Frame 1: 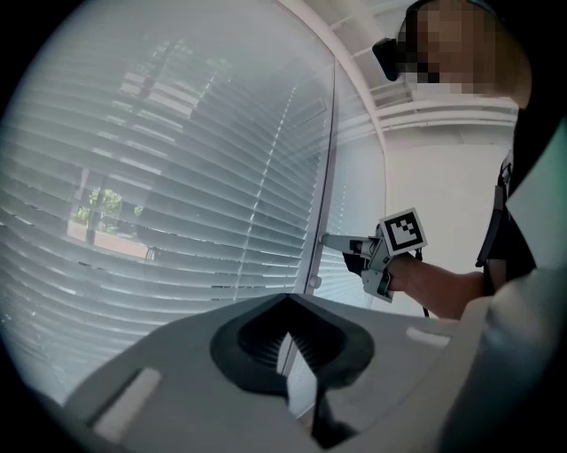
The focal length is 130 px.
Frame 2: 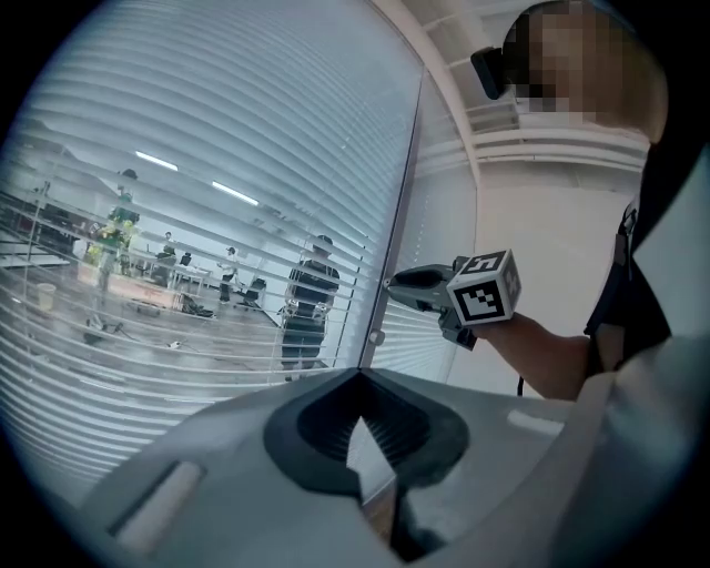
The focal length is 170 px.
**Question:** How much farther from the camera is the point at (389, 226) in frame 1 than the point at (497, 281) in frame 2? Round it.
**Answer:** 4 centimetres.

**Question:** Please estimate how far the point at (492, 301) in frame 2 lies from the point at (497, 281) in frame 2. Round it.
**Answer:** 3 centimetres.

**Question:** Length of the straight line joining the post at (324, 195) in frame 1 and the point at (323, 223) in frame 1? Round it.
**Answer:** 7 centimetres.

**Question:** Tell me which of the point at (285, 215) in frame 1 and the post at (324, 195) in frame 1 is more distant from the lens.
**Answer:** The post at (324, 195) in frame 1.

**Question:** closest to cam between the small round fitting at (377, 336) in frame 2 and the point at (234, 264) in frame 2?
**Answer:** The point at (234, 264) in frame 2.

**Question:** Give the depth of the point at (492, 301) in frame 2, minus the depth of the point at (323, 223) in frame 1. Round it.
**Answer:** -17 centimetres.

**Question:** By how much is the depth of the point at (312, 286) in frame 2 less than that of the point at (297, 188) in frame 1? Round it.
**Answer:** 5 centimetres.

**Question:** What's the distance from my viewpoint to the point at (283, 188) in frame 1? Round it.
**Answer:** 27 centimetres.

